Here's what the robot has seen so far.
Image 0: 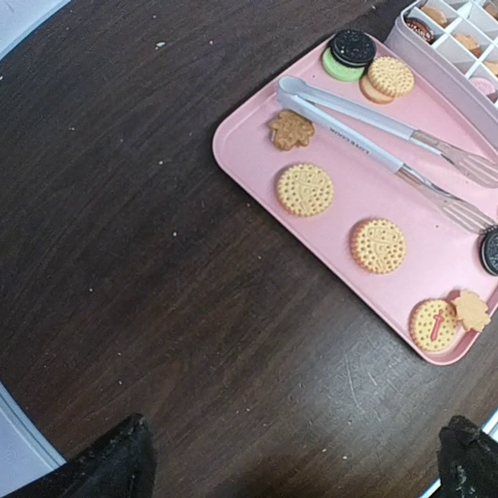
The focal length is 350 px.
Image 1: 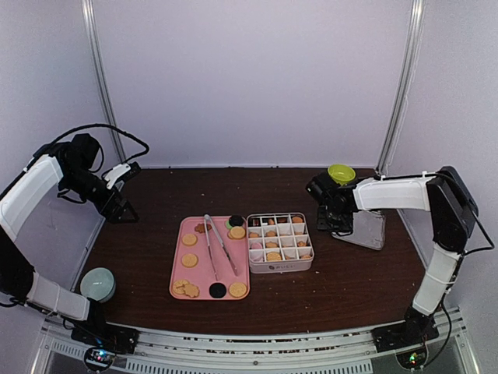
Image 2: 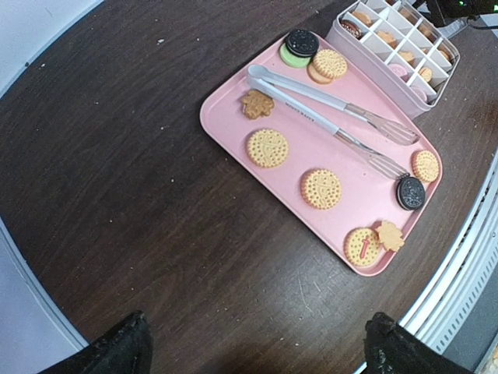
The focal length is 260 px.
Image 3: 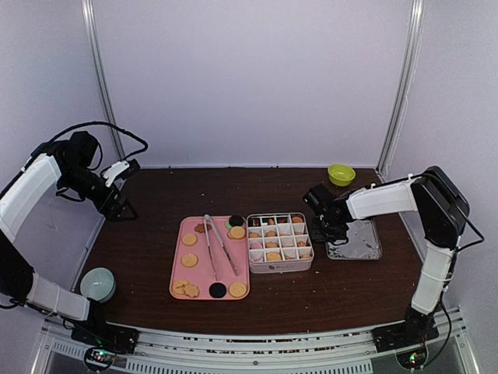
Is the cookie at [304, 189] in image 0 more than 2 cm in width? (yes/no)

Yes.

